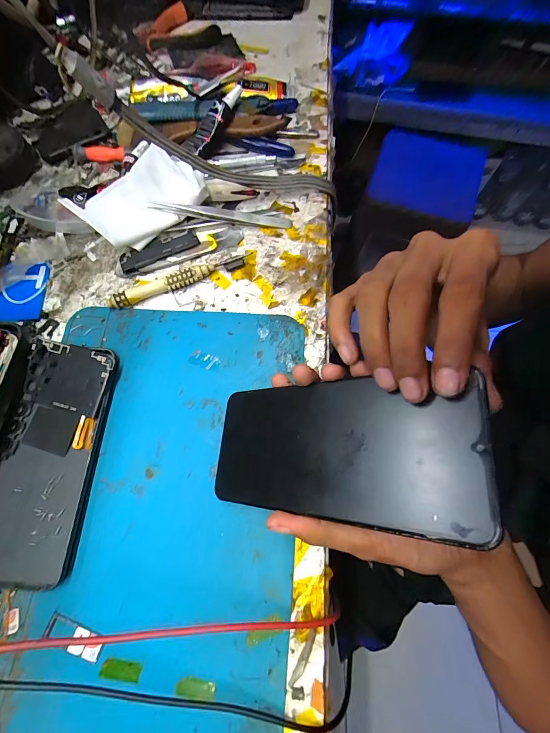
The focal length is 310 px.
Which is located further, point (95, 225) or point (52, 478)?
point (95, 225)

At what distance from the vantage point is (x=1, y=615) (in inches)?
7.85

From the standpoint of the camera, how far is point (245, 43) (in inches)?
15.38

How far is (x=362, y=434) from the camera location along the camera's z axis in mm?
158

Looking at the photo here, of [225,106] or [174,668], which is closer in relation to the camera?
[174,668]

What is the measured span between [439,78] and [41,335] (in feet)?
3.792

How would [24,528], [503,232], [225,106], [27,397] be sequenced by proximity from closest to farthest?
[24,528], [27,397], [225,106], [503,232]

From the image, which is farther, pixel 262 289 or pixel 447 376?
pixel 262 289

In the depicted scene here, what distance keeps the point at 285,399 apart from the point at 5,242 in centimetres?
30.8

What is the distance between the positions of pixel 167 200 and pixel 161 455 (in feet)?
0.716

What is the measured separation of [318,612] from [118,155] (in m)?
0.434

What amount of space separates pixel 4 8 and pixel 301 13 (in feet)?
1.073

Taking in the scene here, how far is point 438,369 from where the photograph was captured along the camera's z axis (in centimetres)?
13.4

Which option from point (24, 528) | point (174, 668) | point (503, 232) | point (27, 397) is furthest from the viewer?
point (503, 232)

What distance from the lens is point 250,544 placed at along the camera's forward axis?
0.208 m

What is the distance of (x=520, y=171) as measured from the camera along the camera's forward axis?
1.113 m

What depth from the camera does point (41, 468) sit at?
22.4cm

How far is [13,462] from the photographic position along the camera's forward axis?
22.7cm

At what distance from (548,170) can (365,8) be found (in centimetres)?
83.9

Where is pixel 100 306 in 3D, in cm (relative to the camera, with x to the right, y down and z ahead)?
(-15.0, -5.2, 27.1)

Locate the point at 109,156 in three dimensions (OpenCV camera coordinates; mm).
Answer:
(-171, -217, 325)

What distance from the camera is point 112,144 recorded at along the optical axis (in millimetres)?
338

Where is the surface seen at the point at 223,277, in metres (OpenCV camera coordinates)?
(-0.046, -0.078, 0.277)
